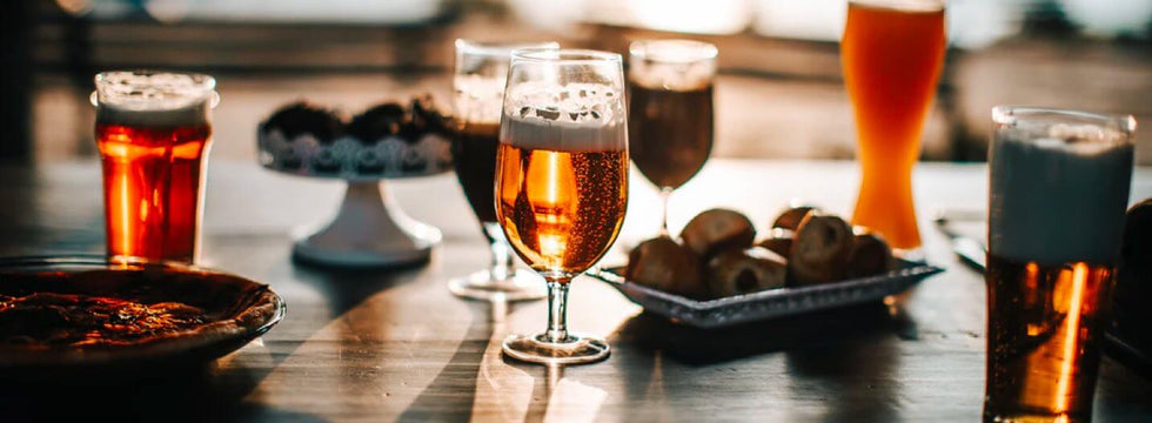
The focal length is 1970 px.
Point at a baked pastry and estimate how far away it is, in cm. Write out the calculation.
Pixel: (305, 122)
Opposite edges: (261, 123), (343, 126)
Apparent size = sqrt((343 - 261)^2 + (126 - 123)^2) = 82 px
Real size: about 6.3 cm
Distance from the camera = focal length * real size / apparent size = 1970 * 6.3 / 82 = 151.4 cm
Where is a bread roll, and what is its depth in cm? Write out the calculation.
Pixel: (717, 232)
Opposite edges: (680, 236), (755, 228)
Apparent size = sqrt((755 - 680)^2 + (236 - 228)^2) = 75 px
Real size: about 5.2 cm
Distance from the camera = focal length * real size / apparent size = 1970 * 5.2 / 75 = 136.6 cm
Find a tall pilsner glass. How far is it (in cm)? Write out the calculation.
Pixel: (562, 181)
Opposite edges: (555, 362), (567, 49)
Apparent size = sqrt((567 - 555)^2 + (362 - 49)^2) = 313 px
Real size: about 19.0 cm
Distance from the camera = focal length * real size / apparent size = 1970 * 19.0 / 313 = 119.6 cm
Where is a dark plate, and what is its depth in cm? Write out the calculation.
Pixel: (769, 300)
Opposite edges: (593, 275), (938, 272)
Apparent size = sqrt((938 - 593)^2 + (275 - 272)^2) = 345 px
Real size: about 22.7 cm
Distance from the camera = focal length * real size / apparent size = 1970 * 22.7 / 345 = 129.6 cm
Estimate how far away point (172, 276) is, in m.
1.230
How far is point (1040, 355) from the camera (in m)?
1.089
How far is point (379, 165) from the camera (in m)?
1.496
